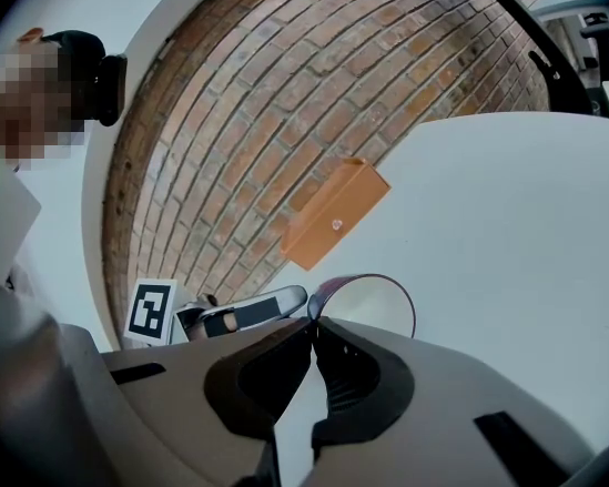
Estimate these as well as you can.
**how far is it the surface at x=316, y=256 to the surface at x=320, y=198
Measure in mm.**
137 mm

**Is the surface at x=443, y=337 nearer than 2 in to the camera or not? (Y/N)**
N

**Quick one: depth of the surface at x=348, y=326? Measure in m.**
0.095 m

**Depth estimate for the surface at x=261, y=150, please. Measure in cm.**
37.1 cm

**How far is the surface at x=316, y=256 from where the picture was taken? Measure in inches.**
13.5 in

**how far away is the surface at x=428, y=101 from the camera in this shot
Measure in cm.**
29.1 cm

